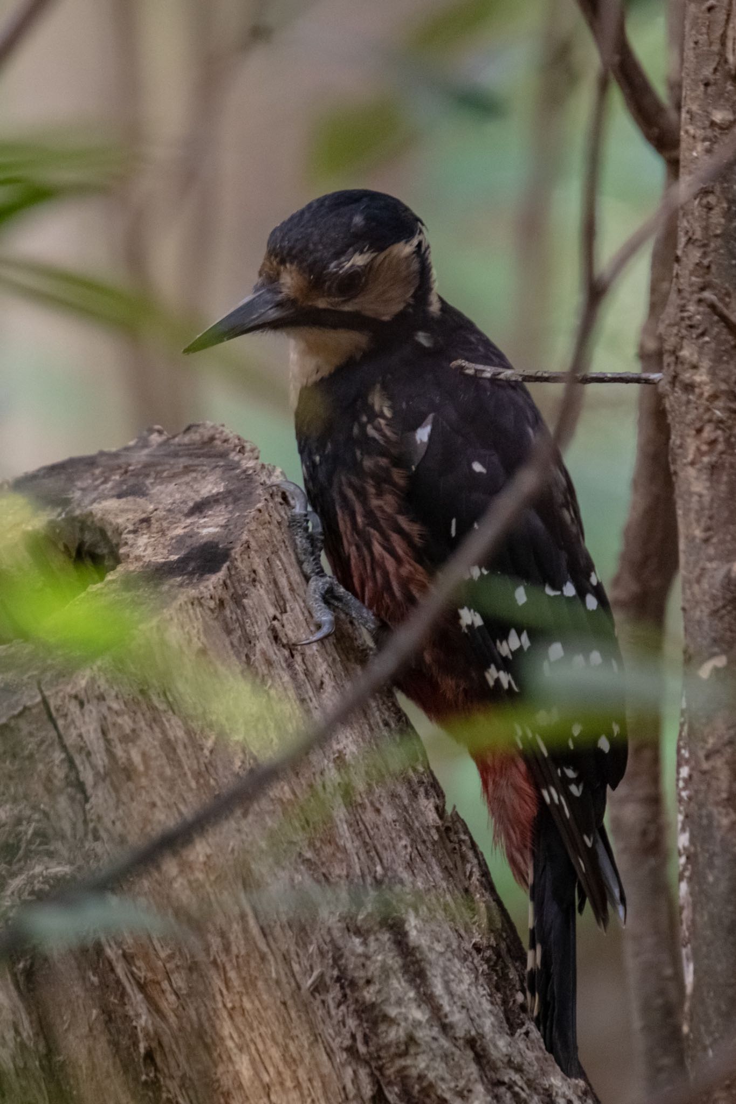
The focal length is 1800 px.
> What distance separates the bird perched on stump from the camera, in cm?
46.2 centimeters
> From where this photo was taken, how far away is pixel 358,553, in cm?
47.0 centimeters
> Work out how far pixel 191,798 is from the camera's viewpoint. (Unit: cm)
35.5 centimeters
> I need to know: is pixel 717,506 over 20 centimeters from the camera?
yes
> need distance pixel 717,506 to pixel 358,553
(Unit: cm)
12.2 centimeters
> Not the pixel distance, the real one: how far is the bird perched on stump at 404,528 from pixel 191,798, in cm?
12.8 centimeters
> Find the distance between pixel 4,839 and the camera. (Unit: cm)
34.6 centimeters
